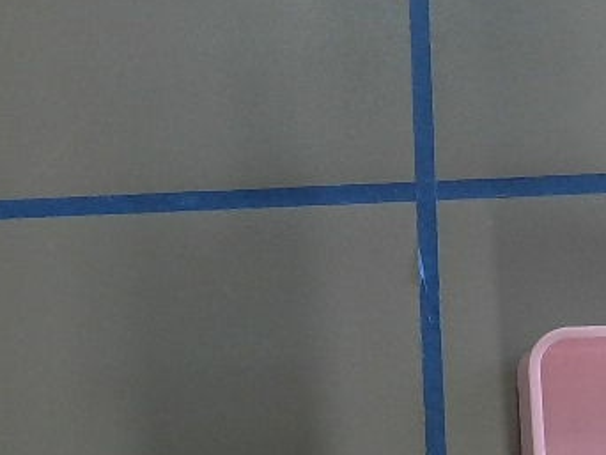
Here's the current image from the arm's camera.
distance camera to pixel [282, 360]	41.1 centimeters
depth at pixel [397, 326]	40.6 centimeters
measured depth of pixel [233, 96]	43.2 centimeters
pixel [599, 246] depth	39.9 centimeters
